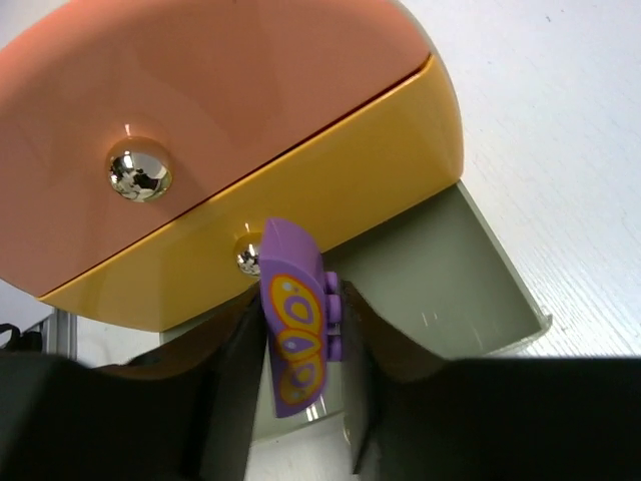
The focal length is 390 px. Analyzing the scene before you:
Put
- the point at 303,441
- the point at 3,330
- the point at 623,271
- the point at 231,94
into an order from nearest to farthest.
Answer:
the point at 231,94 < the point at 623,271 < the point at 303,441 < the point at 3,330

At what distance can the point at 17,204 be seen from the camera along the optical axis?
0.478 ft

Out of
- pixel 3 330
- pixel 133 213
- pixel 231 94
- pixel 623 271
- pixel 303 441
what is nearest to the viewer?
pixel 231 94

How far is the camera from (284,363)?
0.428 feet

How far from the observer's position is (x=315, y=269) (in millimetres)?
127

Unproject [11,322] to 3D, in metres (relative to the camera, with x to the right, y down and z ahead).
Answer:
(-0.400, 0.098, 0.501)

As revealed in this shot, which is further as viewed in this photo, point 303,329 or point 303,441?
point 303,441

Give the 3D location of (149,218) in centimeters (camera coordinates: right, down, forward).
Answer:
(-7.3, -1.2, 16.7)

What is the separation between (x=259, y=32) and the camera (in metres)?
0.119

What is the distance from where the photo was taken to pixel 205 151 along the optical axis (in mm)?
146

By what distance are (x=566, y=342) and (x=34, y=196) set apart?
0.287m

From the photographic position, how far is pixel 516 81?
0.319 meters

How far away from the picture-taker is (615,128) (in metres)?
0.272

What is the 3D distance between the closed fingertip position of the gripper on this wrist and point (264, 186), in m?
0.049

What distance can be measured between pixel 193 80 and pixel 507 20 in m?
0.336

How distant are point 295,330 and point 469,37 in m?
0.349

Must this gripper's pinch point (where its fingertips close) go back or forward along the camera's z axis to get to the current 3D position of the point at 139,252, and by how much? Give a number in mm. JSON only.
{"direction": "forward", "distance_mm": 33}

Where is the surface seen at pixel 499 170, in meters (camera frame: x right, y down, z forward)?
(0.137, -0.058, 0.299)

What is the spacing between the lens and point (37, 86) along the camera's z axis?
0.377ft

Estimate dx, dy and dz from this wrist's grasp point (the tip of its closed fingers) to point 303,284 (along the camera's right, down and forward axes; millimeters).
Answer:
(1, -5, -28)

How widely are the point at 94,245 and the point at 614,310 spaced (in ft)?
0.946

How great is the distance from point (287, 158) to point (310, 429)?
0.215 metres

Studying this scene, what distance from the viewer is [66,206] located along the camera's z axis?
0.498 ft

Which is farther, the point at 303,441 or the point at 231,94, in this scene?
the point at 303,441

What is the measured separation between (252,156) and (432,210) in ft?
0.358

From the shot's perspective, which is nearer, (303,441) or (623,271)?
(623,271)

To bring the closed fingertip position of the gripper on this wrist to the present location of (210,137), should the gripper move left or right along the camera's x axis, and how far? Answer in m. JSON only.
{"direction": "left", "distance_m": 0.034}
